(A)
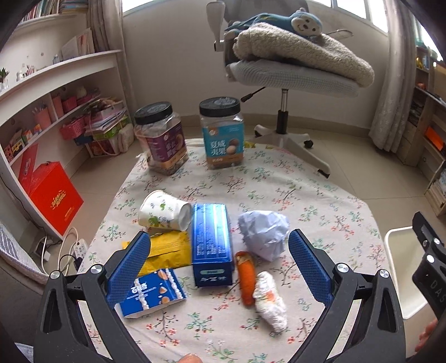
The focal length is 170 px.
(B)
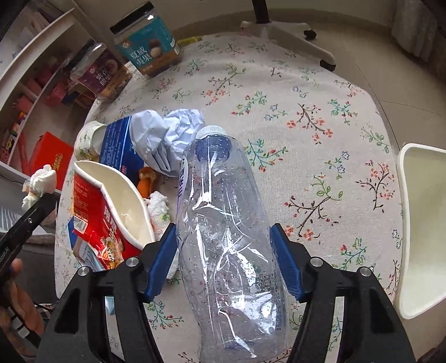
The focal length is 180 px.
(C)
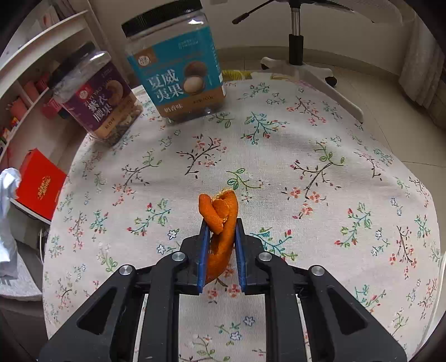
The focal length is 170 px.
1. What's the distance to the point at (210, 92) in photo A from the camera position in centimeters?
111.9 centimetres
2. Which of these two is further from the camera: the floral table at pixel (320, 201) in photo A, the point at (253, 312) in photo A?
the floral table at pixel (320, 201) in photo A
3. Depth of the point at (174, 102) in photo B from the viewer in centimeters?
26.1 centimetres
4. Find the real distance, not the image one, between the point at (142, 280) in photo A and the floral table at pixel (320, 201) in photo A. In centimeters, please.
37.8 centimetres
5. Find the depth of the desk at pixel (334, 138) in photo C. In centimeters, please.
16.8 centimetres
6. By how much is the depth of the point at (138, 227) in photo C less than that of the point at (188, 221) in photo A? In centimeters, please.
13.8 centimetres
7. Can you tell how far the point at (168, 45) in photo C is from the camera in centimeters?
12.3 centimetres
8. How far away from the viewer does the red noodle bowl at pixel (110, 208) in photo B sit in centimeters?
13.8 centimetres
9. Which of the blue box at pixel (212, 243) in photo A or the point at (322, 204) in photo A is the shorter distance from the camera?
the blue box at pixel (212, 243) in photo A
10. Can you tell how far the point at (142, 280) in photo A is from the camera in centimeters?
21.6 centimetres
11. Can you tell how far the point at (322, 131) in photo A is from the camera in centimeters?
117.8 centimetres
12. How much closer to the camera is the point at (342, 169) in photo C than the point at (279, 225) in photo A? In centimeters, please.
8.2 centimetres
